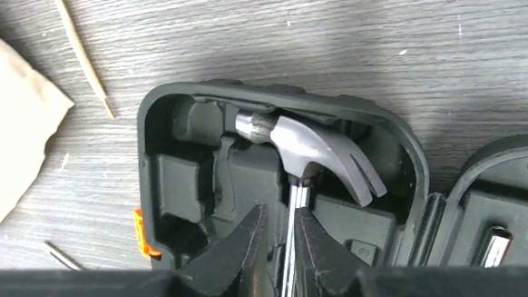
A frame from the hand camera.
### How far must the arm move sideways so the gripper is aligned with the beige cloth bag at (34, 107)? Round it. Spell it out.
Left by sixteen centimetres.

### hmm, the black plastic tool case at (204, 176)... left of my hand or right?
Left.

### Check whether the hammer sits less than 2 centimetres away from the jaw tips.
No.

